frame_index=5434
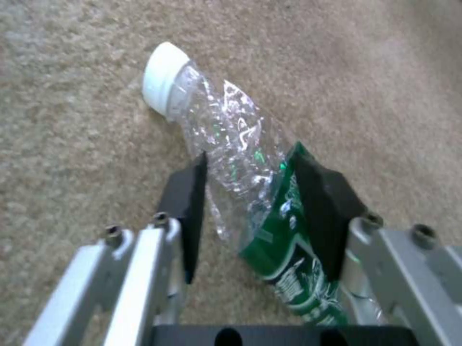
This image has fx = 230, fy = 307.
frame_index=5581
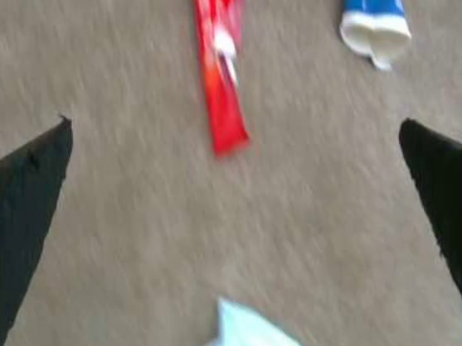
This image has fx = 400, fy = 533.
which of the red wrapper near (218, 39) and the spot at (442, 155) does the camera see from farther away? The red wrapper near (218, 39).
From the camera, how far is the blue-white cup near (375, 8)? 55cm.
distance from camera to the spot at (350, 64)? 57cm.
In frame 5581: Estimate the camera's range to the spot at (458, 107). 70cm.
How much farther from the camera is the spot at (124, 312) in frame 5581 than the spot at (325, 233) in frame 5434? 22cm.
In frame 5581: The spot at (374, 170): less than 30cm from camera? No.
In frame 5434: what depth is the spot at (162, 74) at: 16cm.
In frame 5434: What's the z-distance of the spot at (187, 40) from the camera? 20cm.
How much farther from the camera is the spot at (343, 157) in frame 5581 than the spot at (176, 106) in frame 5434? 33cm.
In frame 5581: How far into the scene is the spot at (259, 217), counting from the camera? 40cm.
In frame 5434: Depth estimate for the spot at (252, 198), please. 14cm.
